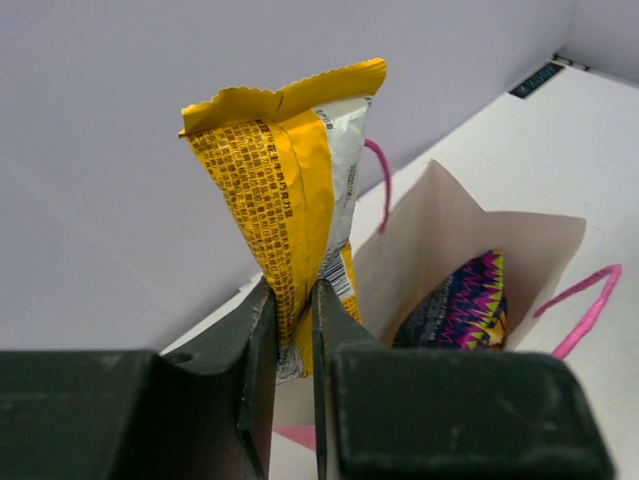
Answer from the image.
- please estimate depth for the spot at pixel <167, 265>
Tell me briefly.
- The spot at pixel <167, 265> sits about 48.9 cm away.
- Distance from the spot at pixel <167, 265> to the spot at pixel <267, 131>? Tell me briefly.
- About 42.3 cm.
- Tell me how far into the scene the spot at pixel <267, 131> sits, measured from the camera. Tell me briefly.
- It's 10.5 cm away.
